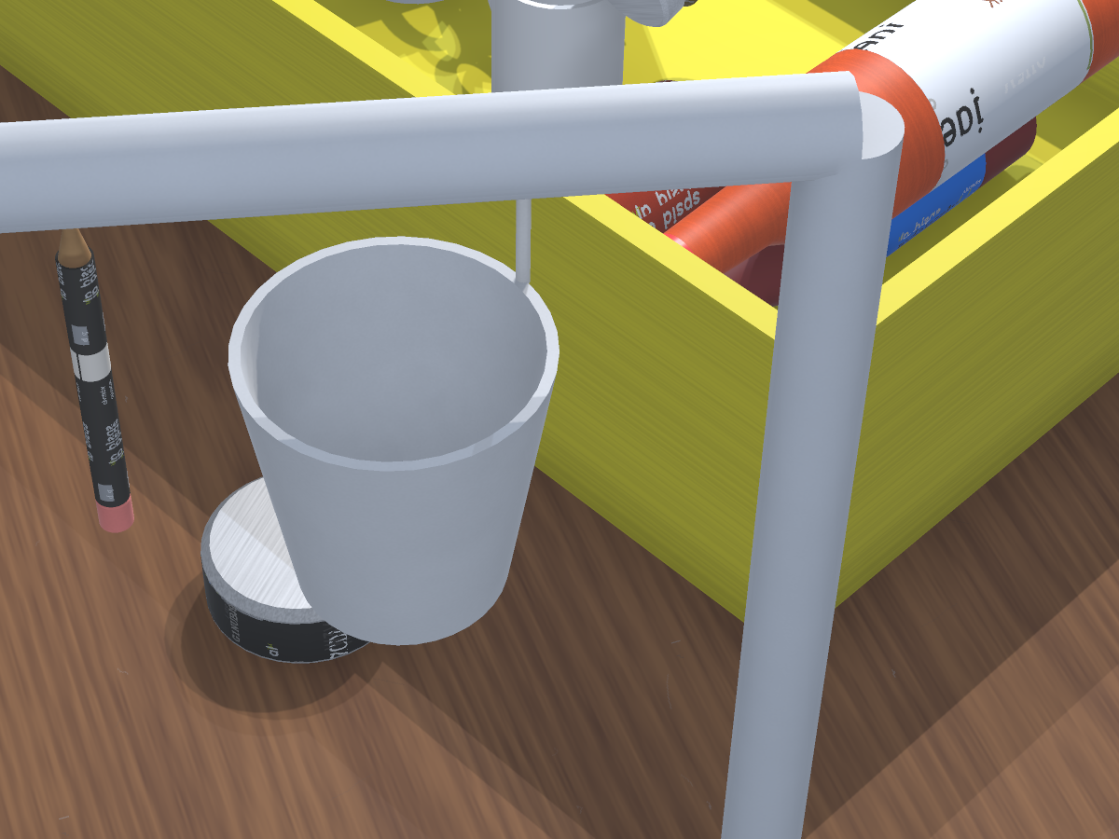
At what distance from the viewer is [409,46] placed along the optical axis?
54.25 inches

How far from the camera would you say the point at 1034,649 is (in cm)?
111.2

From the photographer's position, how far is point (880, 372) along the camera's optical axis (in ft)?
3.373

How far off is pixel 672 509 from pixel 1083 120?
37.3 cm

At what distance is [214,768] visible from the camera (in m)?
1.063

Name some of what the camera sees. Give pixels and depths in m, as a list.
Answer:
- pen (94,380): 0.664 m

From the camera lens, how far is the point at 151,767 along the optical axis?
3.485 ft

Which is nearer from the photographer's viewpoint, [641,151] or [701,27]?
[641,151]

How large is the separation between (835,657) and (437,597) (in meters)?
0.467

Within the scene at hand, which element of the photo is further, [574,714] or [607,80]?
[607,80]

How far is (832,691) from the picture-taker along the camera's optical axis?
1.095 metres

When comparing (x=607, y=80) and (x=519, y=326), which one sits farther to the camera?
(x=607, y=80)

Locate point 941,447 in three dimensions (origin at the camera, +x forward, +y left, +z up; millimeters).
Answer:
(1115, -162, -12)

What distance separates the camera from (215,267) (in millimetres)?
1264

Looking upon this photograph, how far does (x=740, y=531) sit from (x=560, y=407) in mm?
104

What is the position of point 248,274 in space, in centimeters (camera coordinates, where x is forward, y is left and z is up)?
(126.1, 14.9, 7.0)

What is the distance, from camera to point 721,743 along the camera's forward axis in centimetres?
107.5

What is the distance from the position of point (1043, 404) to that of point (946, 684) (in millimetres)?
152
